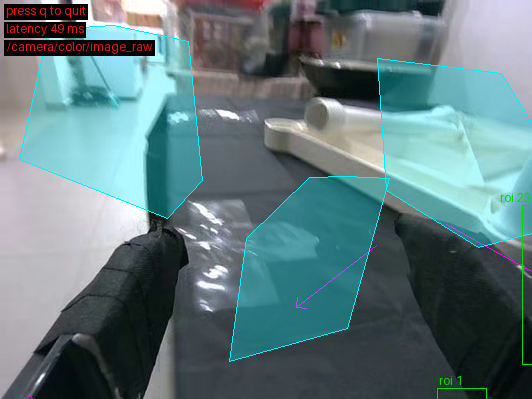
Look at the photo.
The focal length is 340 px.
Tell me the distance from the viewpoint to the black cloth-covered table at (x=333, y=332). 209mm
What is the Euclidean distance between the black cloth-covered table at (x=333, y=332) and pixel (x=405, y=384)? 48mm
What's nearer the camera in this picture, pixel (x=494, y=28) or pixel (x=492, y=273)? pixel (x=492, y=273)
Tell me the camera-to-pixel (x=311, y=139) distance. 431mm
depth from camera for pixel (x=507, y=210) 259mm
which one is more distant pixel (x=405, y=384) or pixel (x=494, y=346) pixel (x=405, y=384)
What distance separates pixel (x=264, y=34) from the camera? 1174mm
